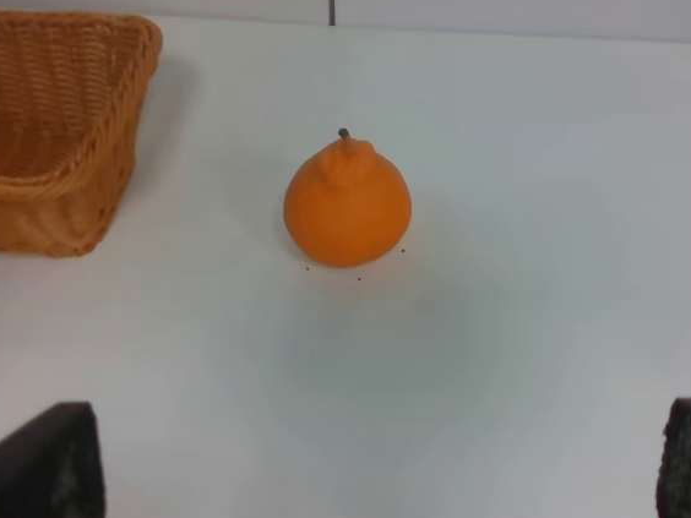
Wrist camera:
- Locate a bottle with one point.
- I can't see the bottle here.
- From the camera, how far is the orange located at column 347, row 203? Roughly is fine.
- 45 centimeters from the camera.
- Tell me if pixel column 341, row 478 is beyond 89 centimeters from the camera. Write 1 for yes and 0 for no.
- 0
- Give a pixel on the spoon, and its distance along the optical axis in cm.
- The camera can't see the spoon from here.
